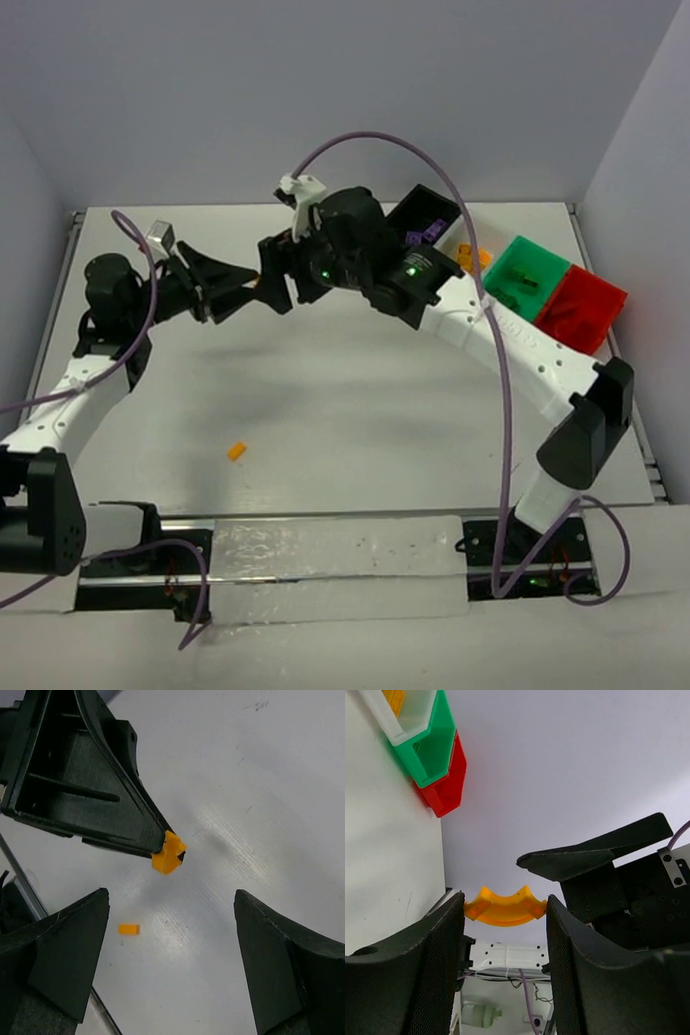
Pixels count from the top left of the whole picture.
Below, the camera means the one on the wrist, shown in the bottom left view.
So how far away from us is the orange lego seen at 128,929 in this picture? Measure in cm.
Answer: About 45.6cm
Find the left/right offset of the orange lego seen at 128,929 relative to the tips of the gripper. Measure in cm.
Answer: Left by 7.9cm
